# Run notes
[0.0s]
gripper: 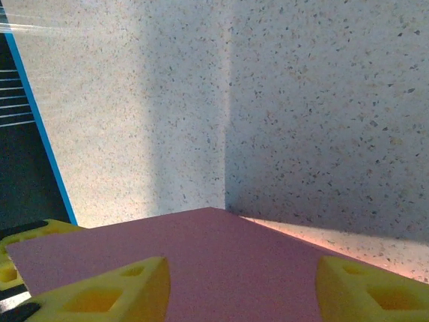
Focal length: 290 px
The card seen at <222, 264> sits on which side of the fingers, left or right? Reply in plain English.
Relative to the end effector, the card seen at <222, 264> falls on the left.
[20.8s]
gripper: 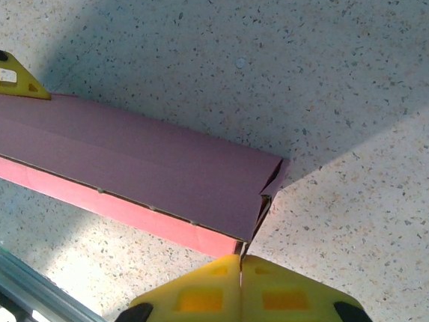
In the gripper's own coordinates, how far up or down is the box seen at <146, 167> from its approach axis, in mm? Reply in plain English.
In the gripper's frame, the box seen at <146, 167> sits relative to its pointing line, up or down, at 13 mm up.
